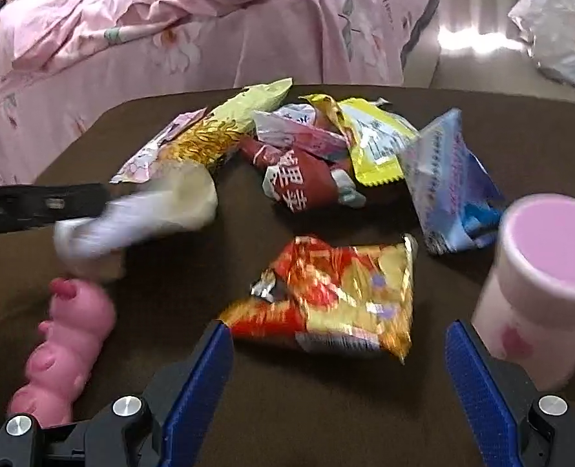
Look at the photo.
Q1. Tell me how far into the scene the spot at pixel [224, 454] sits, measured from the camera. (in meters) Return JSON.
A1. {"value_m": 0.143}

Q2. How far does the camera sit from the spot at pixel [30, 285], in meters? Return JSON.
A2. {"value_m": 0.236}

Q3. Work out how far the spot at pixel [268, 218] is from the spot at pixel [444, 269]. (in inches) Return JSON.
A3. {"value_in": 4.3}

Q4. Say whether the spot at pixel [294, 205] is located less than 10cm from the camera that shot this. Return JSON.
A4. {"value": false}

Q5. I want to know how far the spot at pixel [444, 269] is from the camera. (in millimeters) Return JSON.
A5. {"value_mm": 195}

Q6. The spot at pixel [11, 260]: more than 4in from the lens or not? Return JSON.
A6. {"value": true}

